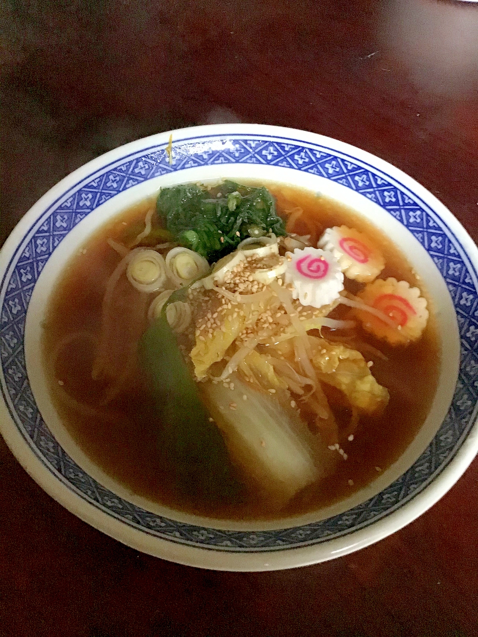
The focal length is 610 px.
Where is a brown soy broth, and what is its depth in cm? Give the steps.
Pixel: (135, 403)
Edge pixels: (46, 368), (435, 381)
Apparent size = √((435 - 46)² + (381 - 368)²) = 389 px
Actual size ≈ 16.9 cm
Distance = focal length × actual size / apparent size = 610 × 16.9 / 389 = 26.5 cm
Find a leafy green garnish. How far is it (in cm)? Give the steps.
Pixel: (184, 416)
Edge pixels: (153, 322), (211, 498)
Apparent size = √((211 - 153)² + (498 - 322)²) = 185 px
Actual size ≈ 7.8 cm
Distance = focal length × actual size / apparent size = 610 × 7.8 / 185 = 25.7 cm
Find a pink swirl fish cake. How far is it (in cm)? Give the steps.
Pixel: (394, 309)
Edge pixels: (362, 289), (422, 330)
Apparent size = √((422 - 362)² + (330 - 289)²) = 73 px
Actual size ≈ 3.5 cm
Distance = focal length × actual size / apparent size = 610 × 3.5 / 73 = 29.2 cm
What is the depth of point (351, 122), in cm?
36.5
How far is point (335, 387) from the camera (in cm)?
27.5
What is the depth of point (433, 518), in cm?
23.5
